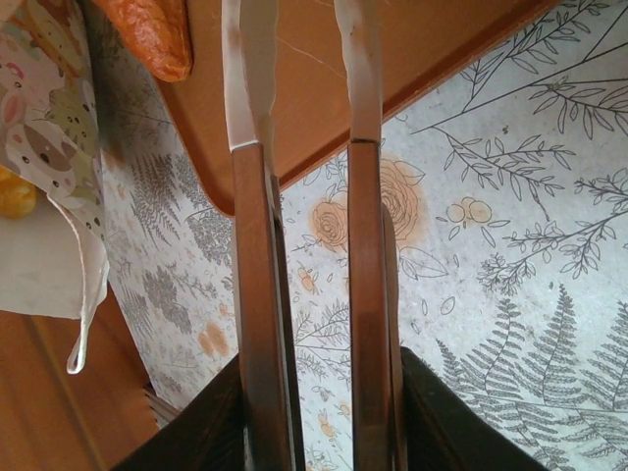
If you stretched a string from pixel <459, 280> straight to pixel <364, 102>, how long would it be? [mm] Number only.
114

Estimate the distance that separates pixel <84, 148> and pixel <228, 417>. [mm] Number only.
283

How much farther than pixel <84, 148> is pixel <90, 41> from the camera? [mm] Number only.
95

